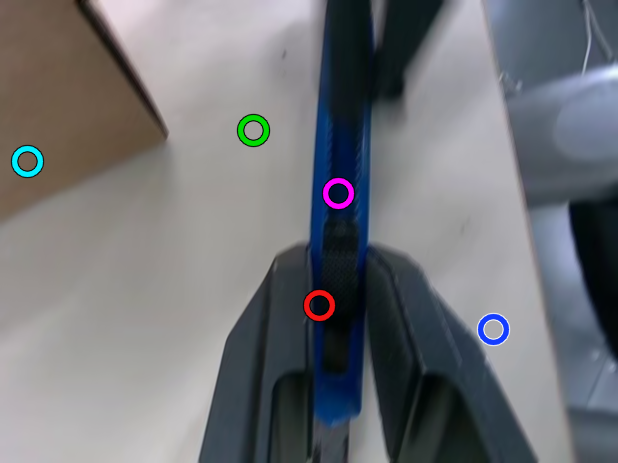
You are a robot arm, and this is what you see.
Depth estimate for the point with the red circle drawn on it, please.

It's 3.7 inches away.

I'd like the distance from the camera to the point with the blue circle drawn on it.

Roughly 3.9 inches from the viewpoint.

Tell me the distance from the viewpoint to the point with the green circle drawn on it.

4.4 inches, roughly.

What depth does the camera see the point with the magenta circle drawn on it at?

Close to 3.9 inches.

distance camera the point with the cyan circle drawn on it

Looks like 3.4 inches.

